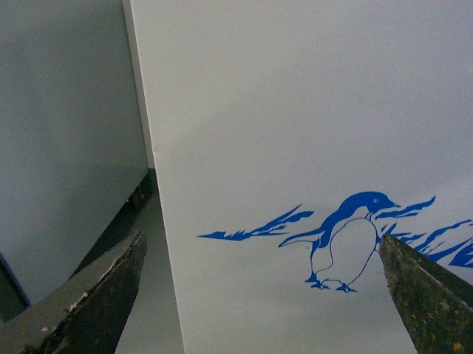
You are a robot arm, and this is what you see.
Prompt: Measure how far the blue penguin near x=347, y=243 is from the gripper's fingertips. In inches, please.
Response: Approx. 8 in.

